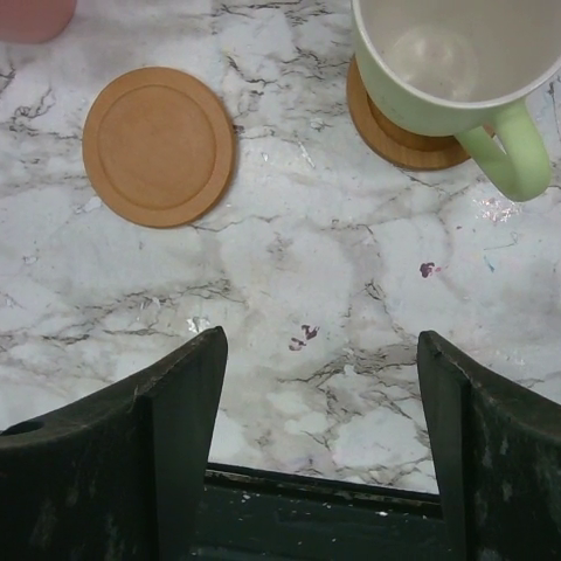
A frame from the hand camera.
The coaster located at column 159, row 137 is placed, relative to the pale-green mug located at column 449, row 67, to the left in this shot.
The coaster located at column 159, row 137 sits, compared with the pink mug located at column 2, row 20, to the right in the photo.
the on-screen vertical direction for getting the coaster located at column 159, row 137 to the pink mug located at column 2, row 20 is up
